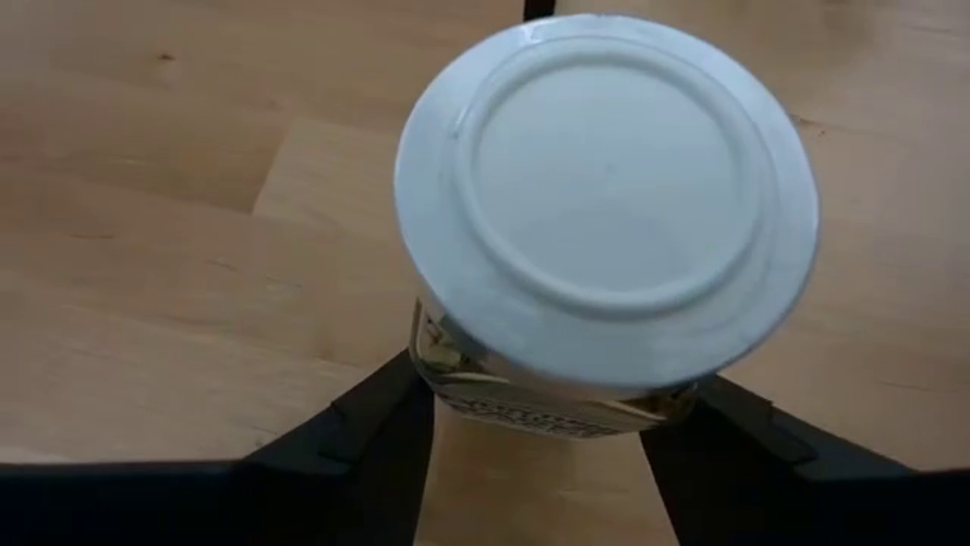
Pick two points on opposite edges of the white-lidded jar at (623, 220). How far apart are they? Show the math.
Real size ≈ 4.6 cm
Endpoints: (407, 246), (816, 197)
Size in the image = sqrt((816 - 407)^2 + (246 - 197)^2) = 412 px
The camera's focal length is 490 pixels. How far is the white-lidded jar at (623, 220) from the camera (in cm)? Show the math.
Depth = focal length * real size / size in the image = 490 * 4.6 / 412 = 5.5 cm
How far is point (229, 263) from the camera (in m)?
0.167
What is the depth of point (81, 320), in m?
0.158
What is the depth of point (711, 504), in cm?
7.4
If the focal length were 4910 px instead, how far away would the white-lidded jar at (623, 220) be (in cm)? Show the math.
Depth = focal length * real size / size in the image = 4910 * 4.6 / 412 = 54.8 cm
